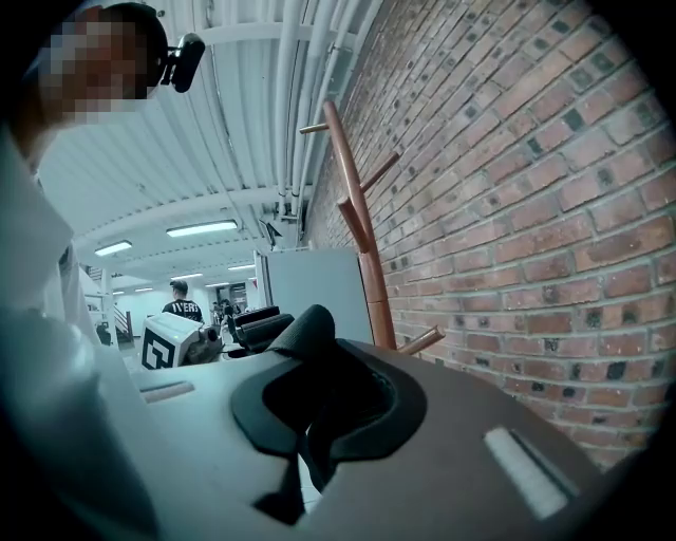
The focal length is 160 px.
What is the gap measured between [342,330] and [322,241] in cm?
124.9

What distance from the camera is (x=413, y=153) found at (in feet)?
1.512

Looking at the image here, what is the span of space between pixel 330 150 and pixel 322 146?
203 mm

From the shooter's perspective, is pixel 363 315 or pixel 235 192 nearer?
pixel 363 315

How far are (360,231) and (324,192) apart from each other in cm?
150.6

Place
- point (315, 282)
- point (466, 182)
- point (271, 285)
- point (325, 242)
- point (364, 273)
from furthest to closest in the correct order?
point (325, 242) > point (315, 282) > point (271, 285) > point (466, 182) > point (364, 273)

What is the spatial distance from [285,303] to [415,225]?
0.654 meters

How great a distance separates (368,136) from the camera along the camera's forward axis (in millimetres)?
678

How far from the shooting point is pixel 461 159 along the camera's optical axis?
1.037 feet

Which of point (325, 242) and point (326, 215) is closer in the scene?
point (326, 215)

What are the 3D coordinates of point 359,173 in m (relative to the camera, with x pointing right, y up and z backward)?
(0.121, 0.533, -0.831)

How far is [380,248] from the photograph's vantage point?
773 mm

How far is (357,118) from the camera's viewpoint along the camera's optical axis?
0.721 metres

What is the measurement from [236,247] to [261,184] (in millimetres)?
2320

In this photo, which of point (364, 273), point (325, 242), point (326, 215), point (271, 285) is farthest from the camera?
point (325, 242)

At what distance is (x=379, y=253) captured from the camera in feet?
2.579

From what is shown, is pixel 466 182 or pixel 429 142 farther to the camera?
pixel 429 142

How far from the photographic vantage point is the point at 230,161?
1.453m

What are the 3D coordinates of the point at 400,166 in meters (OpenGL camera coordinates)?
(0.242, 0.391, -0.536)

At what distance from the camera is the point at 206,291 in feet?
13.108

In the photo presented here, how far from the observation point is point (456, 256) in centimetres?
39.9

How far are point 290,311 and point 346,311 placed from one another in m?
0.287

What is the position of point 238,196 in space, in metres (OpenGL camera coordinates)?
(-1.440, 1.022, -1.962)
